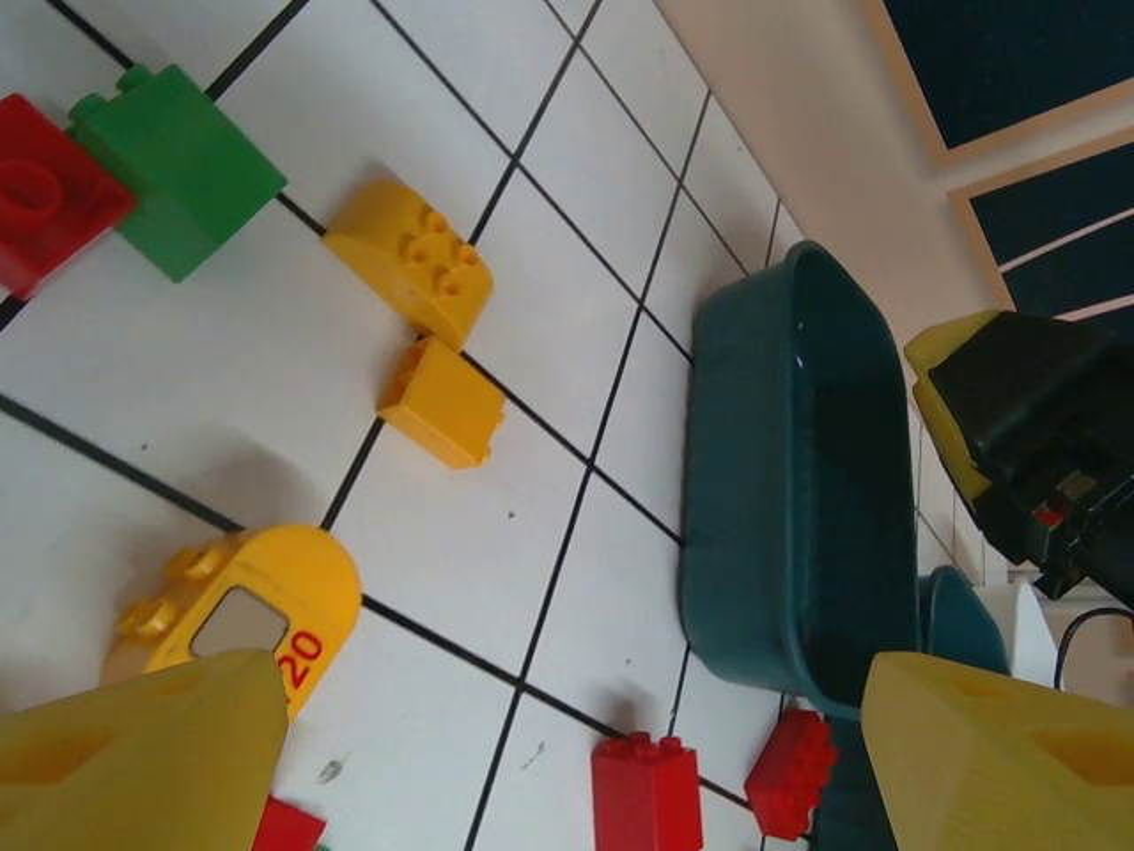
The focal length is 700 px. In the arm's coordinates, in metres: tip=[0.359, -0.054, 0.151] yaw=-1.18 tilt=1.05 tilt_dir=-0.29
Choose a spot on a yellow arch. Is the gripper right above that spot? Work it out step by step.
Yellow arch: at (250, 594)
Spot straight below the gripper: (179, 655)
Error right in the image ~ 0.003 m
Error up in the image ~ 0.015 m
Image right, in the arm's axes = (cos(yaw), sin(yaw)) = (cos(-1.18), sin(-1.18)) = (0.381, -0.925)
Image up, in the arm's axes = (-sin(yaw), cos(yaw)) = (0.925, 0.381)
Move = error right * image right + error up * image up = 0.003 * (0.381, -0.925) + 0.015 * (0.925, 0.381) = (0.015, 0.003) m
New position = tip + move = (0.359, -0.054) + (0.015, 0.003) = (0.374, -0.051) m
Length of the move = sqrt(0.015**2 + 0.003**2) = 0.015 m
Lined up (within 0.02 m)? 0.015 < 0.02, so yes
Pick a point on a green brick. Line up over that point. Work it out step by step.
Green brick: at (179, 169)
Spot straight below the gripper: (179, 655)
Error right in the image ~ -0.030 m
Error up in the image ~ 0.119 m
Image right, in the arm's axes = (cos(yaw), sin(yaw)) = (cos(-1.18), sin(-1.18)) = (0.381, -0.925)
Image up, in the arm's axes = (-sin(yaw), cos(yaw)) = (0.925, 0.381)
Move = error right * image right + error up * image up = -0.030 * (0.381, -0.925) + 0.119 * (0.925, 0.381) = (0.099, 0.073) m
New position = tip + move = (0.359, -0.054) + (0.099, 0.073) = (0.458, 0.019) m
Length of the move = sqrt(0.099**2 + 0.073**2) = 0.123 m
Already lined up (within 0.02 m)? 0.123 >= 0.02, so no
